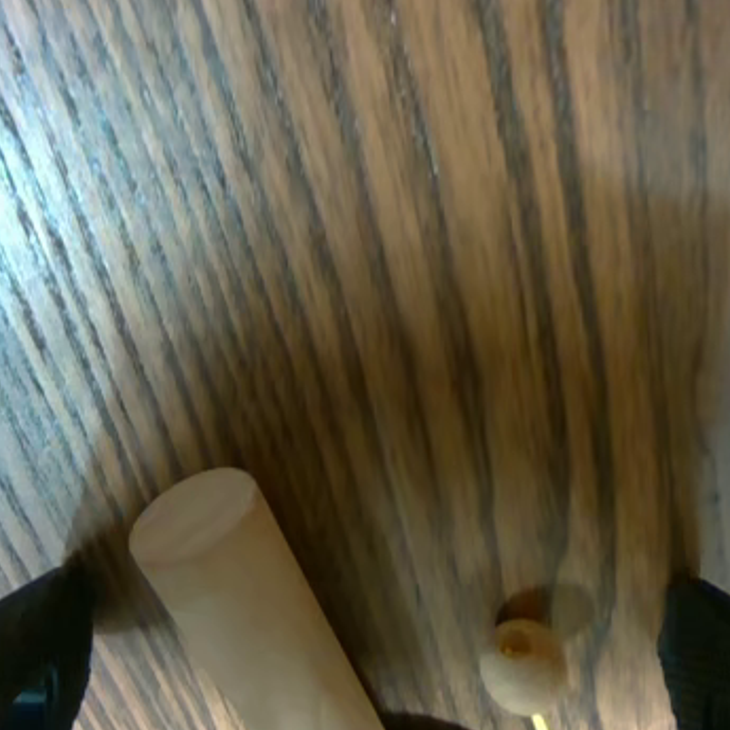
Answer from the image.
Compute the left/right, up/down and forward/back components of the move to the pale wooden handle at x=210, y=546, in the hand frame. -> 0.7 inches left, 0.9 inches up, 0.6 inches back
